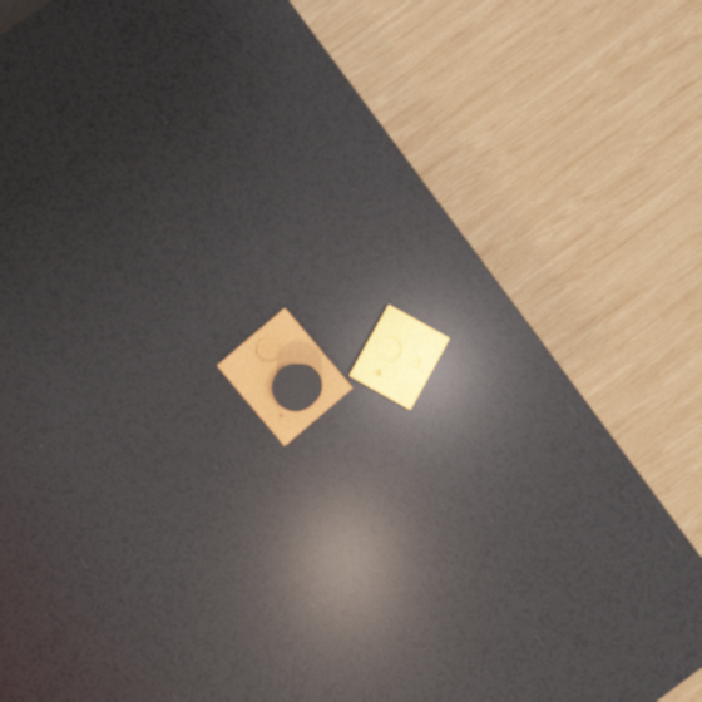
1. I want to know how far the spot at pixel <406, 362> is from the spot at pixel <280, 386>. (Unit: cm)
12.8
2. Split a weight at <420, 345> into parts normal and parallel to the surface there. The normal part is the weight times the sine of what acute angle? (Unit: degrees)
90
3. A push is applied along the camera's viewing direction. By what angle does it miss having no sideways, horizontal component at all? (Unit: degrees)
2
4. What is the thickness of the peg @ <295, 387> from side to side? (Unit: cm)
4.6
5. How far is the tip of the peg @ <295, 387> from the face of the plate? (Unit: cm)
3.2
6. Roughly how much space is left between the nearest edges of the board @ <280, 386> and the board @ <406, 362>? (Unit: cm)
0.6
